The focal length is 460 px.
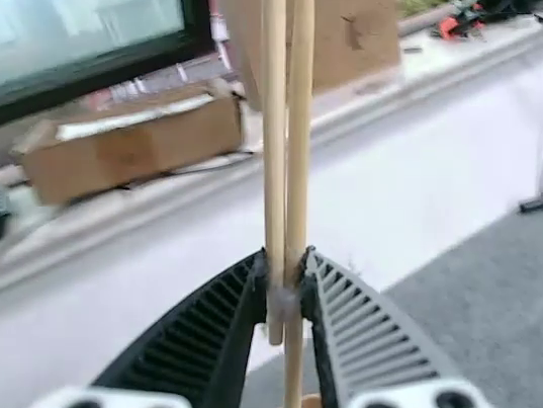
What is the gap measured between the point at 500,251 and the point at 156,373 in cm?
59.4

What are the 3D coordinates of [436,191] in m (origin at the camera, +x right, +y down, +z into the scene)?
(0.212, -0.016, 0.578)

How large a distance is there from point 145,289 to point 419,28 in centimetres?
53.8

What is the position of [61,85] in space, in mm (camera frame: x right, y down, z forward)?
(-302, -170, 669)

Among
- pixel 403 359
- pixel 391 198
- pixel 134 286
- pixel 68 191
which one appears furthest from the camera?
pixel 391 198

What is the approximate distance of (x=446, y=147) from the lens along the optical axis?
56.4 cm

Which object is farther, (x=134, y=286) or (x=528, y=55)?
(x=528, y=55)

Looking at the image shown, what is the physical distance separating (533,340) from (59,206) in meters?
0.47

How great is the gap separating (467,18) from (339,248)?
0.34m

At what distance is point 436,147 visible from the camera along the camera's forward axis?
0.56 m

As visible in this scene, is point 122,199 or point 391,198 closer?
point 122,199

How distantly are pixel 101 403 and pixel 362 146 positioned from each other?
0.46 meters

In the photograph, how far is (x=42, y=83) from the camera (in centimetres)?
68.6

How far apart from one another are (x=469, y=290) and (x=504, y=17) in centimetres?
35.8

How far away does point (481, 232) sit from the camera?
63.1 centimetres

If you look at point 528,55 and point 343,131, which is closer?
point 343,131

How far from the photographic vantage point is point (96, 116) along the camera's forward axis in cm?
44.2

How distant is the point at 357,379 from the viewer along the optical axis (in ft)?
0.28

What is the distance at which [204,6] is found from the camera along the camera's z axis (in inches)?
27.83

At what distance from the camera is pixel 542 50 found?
0.59 metres

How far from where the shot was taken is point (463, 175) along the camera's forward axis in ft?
1.94

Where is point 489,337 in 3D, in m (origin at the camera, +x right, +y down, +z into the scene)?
(0.229, 0.140, 0.476)

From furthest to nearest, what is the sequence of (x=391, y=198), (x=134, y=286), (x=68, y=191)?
(x=391, y=198)
(x=134, y=286)
(x=68, y=191)
